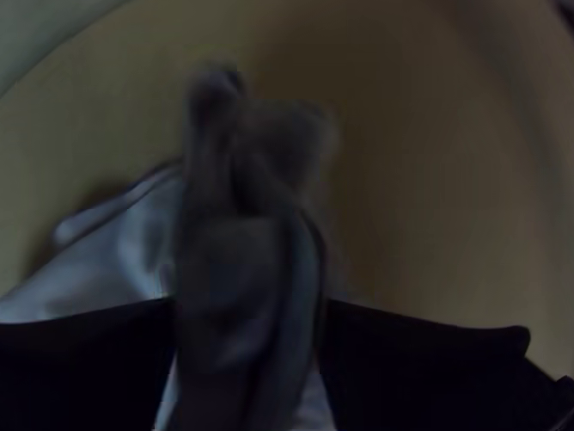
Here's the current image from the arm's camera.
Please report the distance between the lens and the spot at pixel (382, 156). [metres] 0.225 m
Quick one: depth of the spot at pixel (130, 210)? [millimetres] 189 mm
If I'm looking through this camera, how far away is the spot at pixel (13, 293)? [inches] 6.7 in
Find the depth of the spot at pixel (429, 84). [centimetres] 23.7 cm
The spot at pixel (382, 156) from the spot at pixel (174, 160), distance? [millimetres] 163 mm
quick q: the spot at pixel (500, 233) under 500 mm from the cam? yes
